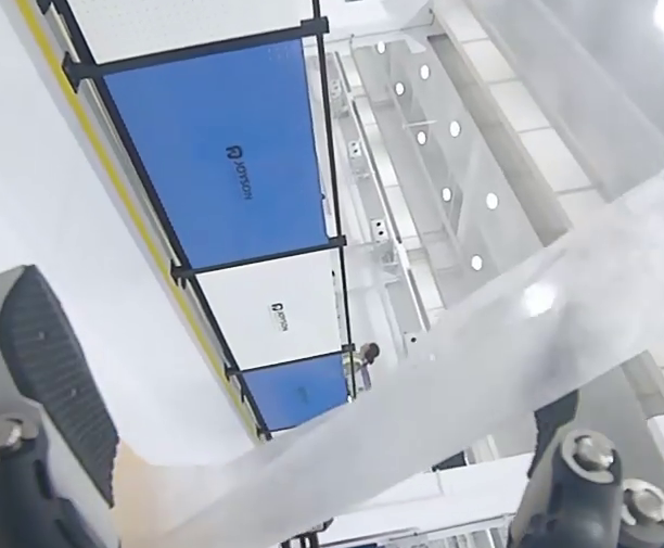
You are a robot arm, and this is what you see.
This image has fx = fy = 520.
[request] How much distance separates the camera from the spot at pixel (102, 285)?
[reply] Around 2.29 metres.
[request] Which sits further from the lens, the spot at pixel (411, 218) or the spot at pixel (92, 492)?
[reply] The spot at pixel (411, 218).
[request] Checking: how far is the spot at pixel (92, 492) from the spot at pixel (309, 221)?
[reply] Around 3.21 metres.
